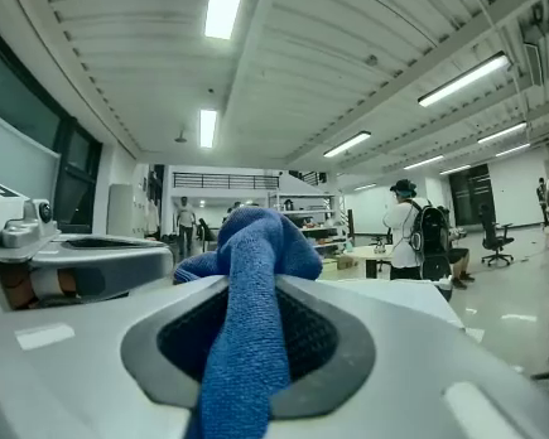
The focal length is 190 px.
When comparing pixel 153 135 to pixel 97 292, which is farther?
pixel 153 135

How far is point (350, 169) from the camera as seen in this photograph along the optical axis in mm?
4250

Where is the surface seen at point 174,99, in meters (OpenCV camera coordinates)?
(-1.285, -1.522, 1.914)

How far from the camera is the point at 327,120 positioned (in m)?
2.839

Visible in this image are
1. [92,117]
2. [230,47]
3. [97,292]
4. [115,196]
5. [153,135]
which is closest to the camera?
[97,292]

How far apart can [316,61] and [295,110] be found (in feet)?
3.176

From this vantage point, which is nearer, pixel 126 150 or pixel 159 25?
pixel 159 25

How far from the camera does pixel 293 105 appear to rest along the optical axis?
2.355 metres

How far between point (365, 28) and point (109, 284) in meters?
2.187

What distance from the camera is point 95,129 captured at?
1873 millimetres

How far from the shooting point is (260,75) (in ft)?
5.585

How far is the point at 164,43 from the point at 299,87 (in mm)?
1602

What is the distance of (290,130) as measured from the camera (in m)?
3.167

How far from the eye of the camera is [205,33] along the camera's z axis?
825 millimetres

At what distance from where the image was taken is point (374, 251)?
2325 mm

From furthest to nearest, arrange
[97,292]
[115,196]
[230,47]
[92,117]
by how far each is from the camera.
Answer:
[115,196] > [92,117] > [230,47] > [97,292]

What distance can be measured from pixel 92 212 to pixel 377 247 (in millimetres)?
4168

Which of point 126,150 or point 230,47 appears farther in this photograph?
point 126,150

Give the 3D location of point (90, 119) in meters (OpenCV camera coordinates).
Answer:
(-2.477, -1.235, 1.615)

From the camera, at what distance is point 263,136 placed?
3.358 m

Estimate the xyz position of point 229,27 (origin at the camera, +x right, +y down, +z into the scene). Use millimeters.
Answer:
(-271, -1224, 808)

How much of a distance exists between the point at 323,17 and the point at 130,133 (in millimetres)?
3444

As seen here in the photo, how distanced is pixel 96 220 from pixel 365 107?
4434 millimetres
